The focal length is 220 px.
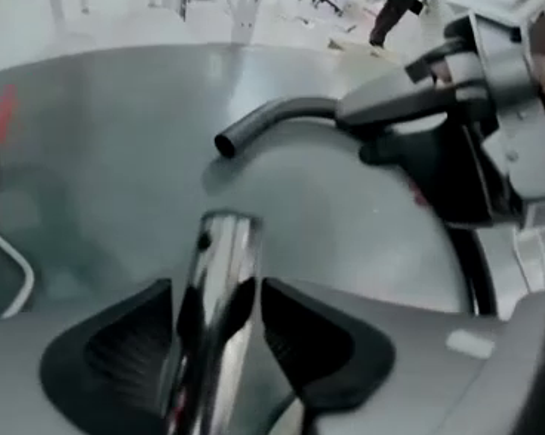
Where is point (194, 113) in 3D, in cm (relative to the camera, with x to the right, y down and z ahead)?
(-10.2, -14.1, 26.7)

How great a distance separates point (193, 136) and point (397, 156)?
0.726 ft

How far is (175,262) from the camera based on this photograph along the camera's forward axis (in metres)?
0.190

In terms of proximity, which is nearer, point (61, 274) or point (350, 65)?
point (61, 274)

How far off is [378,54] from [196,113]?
1.569m

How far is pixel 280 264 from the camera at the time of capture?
0.230 metres

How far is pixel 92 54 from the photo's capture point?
0.240 m

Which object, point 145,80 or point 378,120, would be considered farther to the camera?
point 145,80

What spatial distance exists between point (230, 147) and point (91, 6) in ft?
6.283

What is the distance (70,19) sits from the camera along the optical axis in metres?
0.420

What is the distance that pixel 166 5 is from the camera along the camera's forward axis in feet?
2.019

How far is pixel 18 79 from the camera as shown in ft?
0.542

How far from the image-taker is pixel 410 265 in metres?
0.294

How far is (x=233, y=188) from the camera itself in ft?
0.797

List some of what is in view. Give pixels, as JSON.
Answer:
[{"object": "chrome wand", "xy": [228, 243]}]

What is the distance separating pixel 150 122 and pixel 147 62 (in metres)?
0.155

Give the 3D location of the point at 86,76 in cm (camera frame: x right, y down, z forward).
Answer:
(-28.2, -21.4, 22.1)

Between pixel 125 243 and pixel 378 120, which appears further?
pixel 125 243
